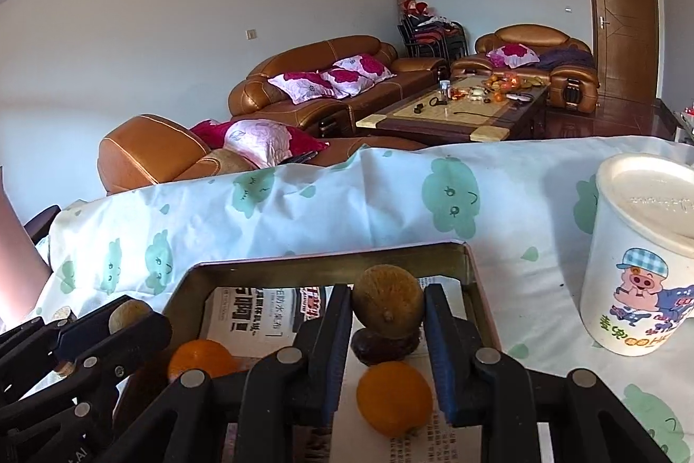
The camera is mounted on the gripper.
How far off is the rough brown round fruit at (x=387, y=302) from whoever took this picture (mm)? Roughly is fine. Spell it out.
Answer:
One hundred nine millimetres.
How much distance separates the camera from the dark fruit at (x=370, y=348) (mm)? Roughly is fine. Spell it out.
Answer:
One hundred fifty-six millimetres.
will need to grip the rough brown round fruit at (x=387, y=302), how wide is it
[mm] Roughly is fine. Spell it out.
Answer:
Twenty-six millimetres.
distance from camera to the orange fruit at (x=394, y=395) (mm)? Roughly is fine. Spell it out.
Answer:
One hundred thirty-one millimetres.
